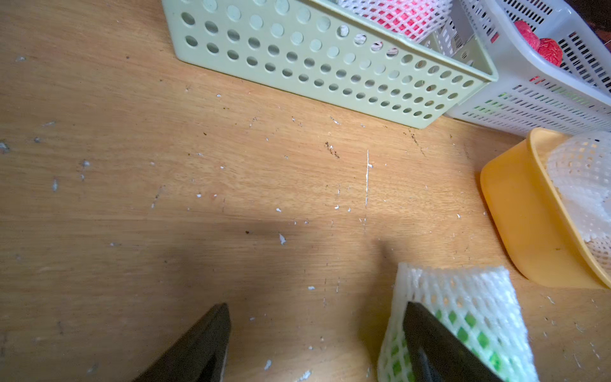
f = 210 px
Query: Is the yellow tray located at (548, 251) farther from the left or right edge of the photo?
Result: left
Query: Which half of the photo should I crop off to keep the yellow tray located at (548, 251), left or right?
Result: left
